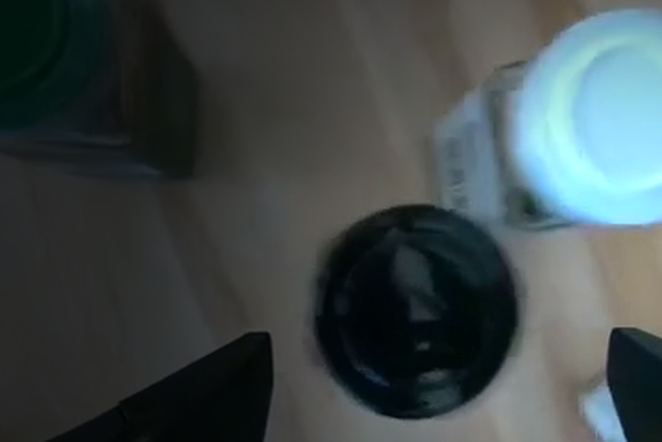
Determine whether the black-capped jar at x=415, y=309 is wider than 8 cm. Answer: Nope.
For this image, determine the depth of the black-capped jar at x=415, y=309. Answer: 12.2 cm.
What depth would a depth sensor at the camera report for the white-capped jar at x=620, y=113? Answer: 12.3 cm.
